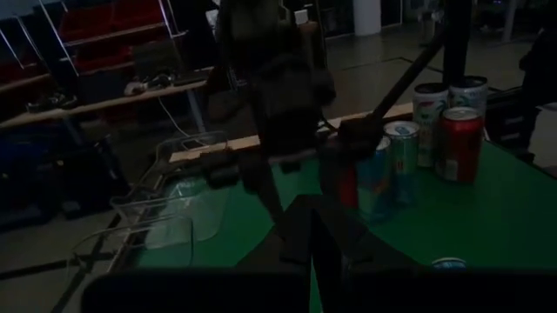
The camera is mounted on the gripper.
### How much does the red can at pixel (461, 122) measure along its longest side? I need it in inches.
Roughly 5.0 in.

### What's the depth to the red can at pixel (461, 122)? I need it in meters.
0.447 m.

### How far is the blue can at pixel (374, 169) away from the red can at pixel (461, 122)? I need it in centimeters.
About 17.6 cm apart.

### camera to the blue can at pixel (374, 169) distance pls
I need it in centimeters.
About 40.5 cm from the camera.

